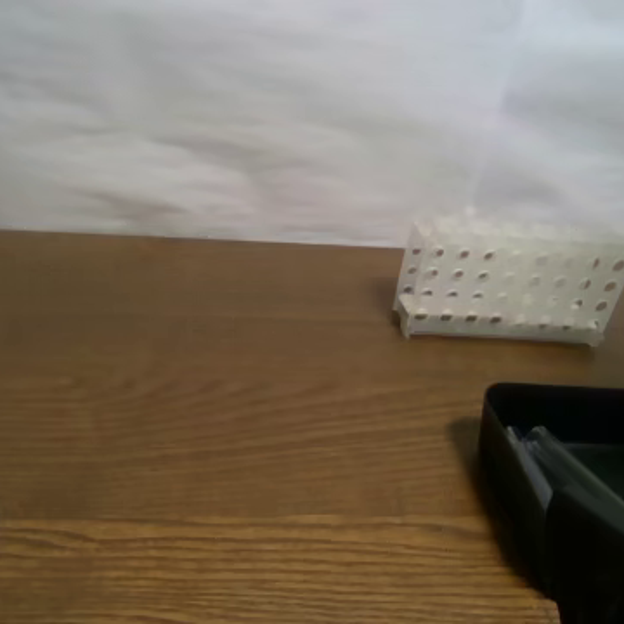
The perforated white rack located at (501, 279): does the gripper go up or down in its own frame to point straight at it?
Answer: Down.
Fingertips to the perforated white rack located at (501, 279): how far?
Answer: About 16.8 inches.
